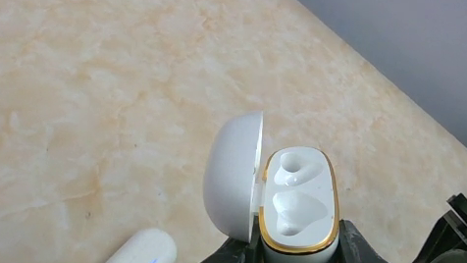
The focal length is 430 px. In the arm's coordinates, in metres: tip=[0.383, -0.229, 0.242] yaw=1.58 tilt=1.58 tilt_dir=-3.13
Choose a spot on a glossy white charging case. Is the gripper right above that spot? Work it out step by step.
Glossy white charging case: at (286, 192)
Spot straight below the gripper: (298, 230)
Gap right in the image ~ -0.017 m
Gap up in the image ~ -0.008 m, ignoring height (the point only appears above the landing spot because of the viewpoint)
Image right, in the arm's axes = (cos(yaw), sin(yaw)) = (cos(1.58), sin(1.58)) = (-0.009, 1.000)
Image up, in the arm's axes = (-sin(yaw), cos(yaw)) = (-1.000, -0.009)
Move = gap right * image right + gap up * image up = -0.017 * (-0.009, 1.000) + (-0.008) * (-1.000, -0.009) = (0.008, -0.017) m
New position = tip + move = (0.383, -0.229) + (0.008, -0.017) = (0.391, -0.246) m
Length of the move = sqrt(0.008**2 + (-0.017)**2) = 0.019 m
Lined up (within 0.02 m)? 0.019 < 0.02, so yes
